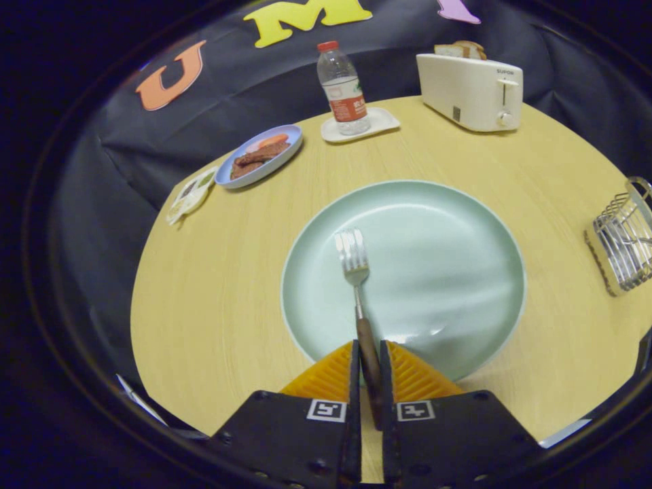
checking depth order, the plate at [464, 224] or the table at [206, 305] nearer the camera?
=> The plate is in front.
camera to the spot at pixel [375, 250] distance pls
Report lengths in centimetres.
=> I'd estimate 19.6 cm.
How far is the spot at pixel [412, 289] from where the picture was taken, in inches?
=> Approximately 6.4 in.
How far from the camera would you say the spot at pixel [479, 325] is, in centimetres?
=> Around 12.2 cm.
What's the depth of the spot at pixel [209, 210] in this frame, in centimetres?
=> 39.0 cm or so.
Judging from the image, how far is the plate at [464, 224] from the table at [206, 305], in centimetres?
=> Close to 31.7 cm.
